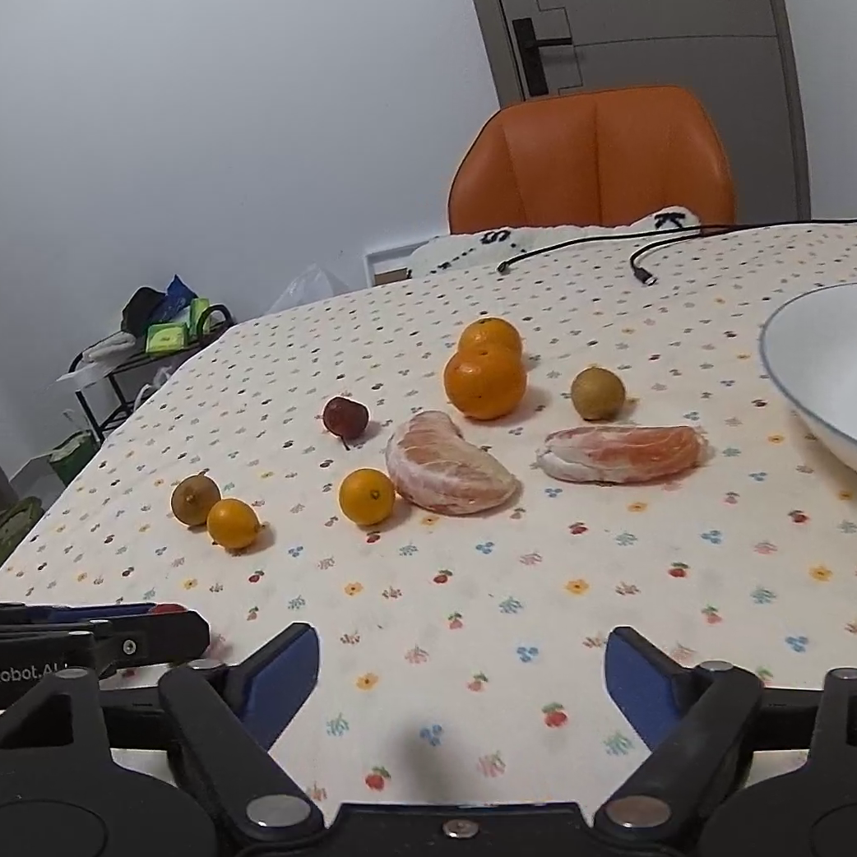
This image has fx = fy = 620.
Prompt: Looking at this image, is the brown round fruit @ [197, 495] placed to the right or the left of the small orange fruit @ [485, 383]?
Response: left

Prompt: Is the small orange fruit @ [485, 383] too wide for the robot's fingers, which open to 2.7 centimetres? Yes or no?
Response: yes

